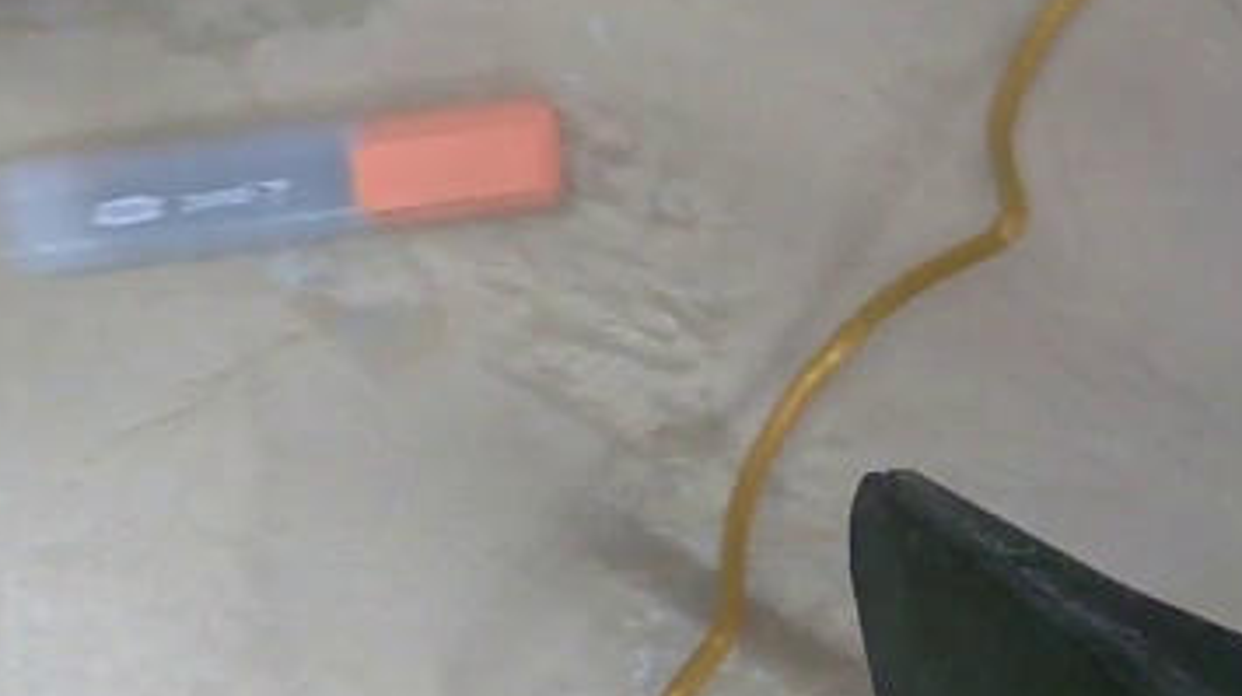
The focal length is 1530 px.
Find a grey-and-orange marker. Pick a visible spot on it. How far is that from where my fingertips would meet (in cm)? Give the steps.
Where the fingertips would meet: pixel (403, 498), depth ≈ 15.0 cm
Grey-and-orange marker: pixel (285, 180), depth ≈ 31.0 cm
Forward = object depth - fingertip depth = 31.0 - 15.0 = 16.0 cm
Right of the fingertips ≈ -2.6 cm
Down from the fingertips ≈ -4.8 cm
Total distance = √(forward² + right² + down²) = √(16.0² + (-2.6)² + (-4.8)²) = 16.9 cm
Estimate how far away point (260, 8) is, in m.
0.316
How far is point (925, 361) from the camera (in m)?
0.355
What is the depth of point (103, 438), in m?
0.328
